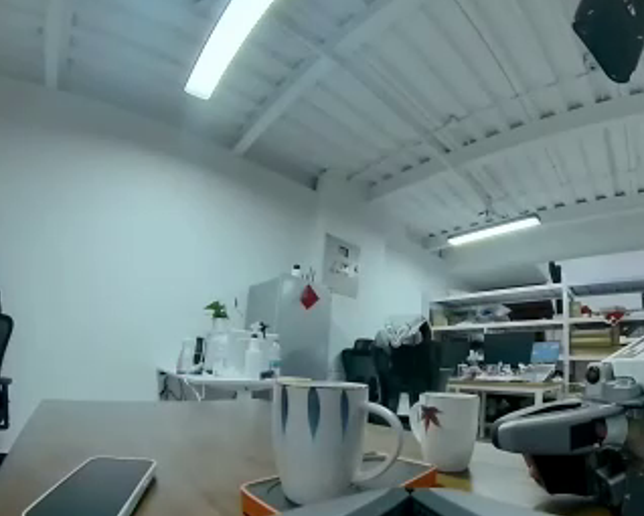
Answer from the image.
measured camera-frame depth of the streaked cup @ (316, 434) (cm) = 20.5
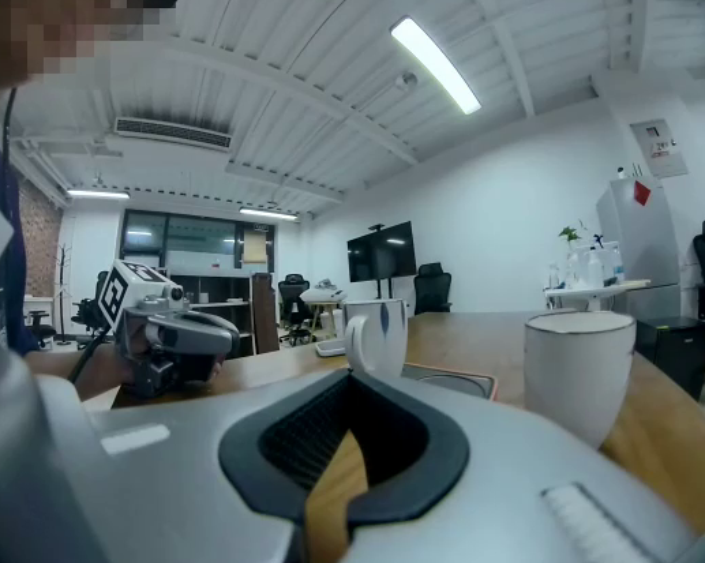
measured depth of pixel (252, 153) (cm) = 262.0
